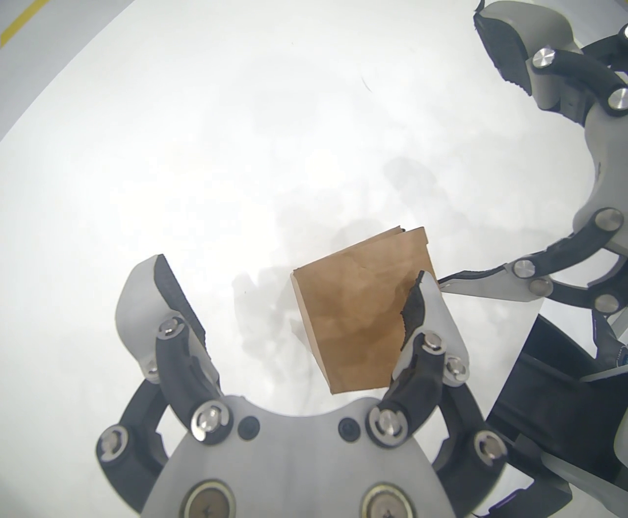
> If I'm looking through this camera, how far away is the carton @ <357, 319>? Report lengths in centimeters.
13.4 cm
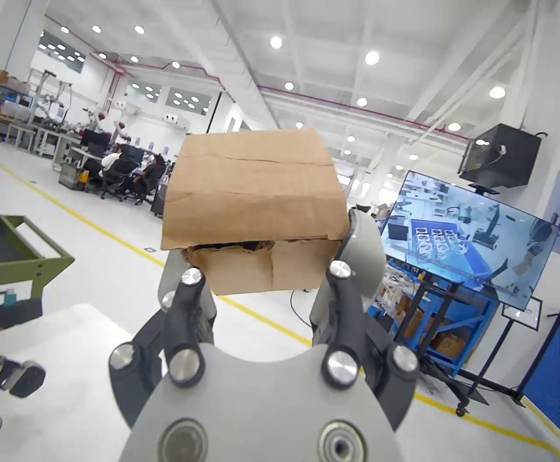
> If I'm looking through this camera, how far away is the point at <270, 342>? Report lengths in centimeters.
174.1 cm
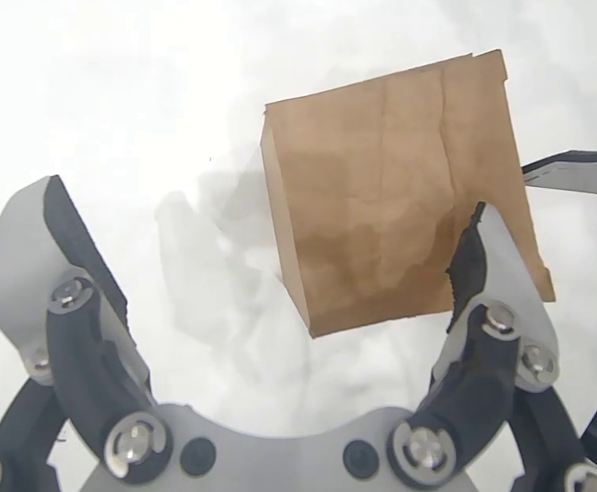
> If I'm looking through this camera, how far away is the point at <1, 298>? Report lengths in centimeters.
8.6 cm
